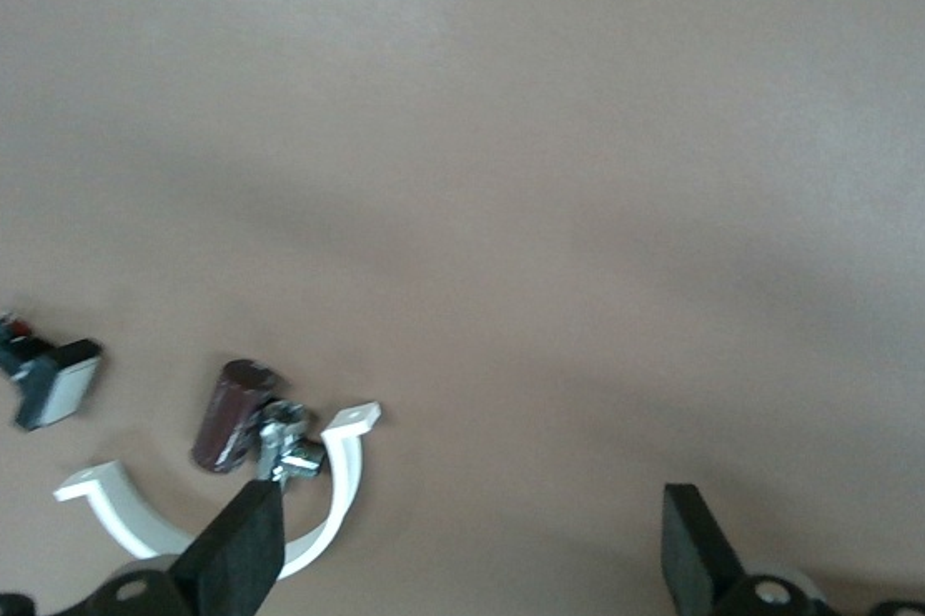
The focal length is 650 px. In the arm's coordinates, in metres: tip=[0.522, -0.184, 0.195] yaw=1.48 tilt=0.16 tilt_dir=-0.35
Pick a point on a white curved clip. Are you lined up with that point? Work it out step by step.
White curved clip: pixel (132, 521)
Spot straight below the gripper: (508, 300)
Error right in the picture ≈ -0.233 m
Error up in the picture ≈ -0.136 m
Picture right, in the arm's axes = (cos(yaw), sin(yaw)) = (cos(1.48), sin(1.48)) = (0.091, 0.996)
Picture up, in the arm's axes = (-sin(yaw), cos(yaw)) = (-0.996, 0.091)
Move = error right × picture right + error up × picture up = -0.233 × (0.091, 0.996) + (-0.136) × (-0.996, 0.091) = (0.114, -0.244) m
Target = tip + move = (0.522, -0.184) + (0.114, -0.244) = (0.636, -0.428) m
Length of the move = √(0.114² + (-0.244)²) = 0.269 m
Lined up (within 0.02 m)? 0.269 ≥ 0.02, so no
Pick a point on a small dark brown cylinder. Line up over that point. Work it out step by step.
Small dark brown cylinder: pixel (247, 383)
Spot straight below the gripper: (508, 300)
Error right in the picture ≈ -0.146 m
Error up in the picture ≈ -0.041 m
Picture right, in the arm's axes = (cos(yaw), sin(yaw)) = (cos(1.48), sin(1.48)) = (0.091, 0.996)
Picture up, in the arm's axes = (-sin(yaw), cos(yaw)) = (-0.996, 0.091)
Move = error right × picture right + error up × picture up = -0.146 × (0.091, 0.996) + (-0.041) × (-0.996, 0.091) = (0.028, -0.149) m
Target = tip + move = (0.522, -0.184) + (0.028, -0.149) = (0.550, -0.333) m
Length of the move = √(0.028² + (-0.149)²) = 0.152 m
Lined up before the move (within 0.02 m)? 0.152 ≥ 0.02, so no
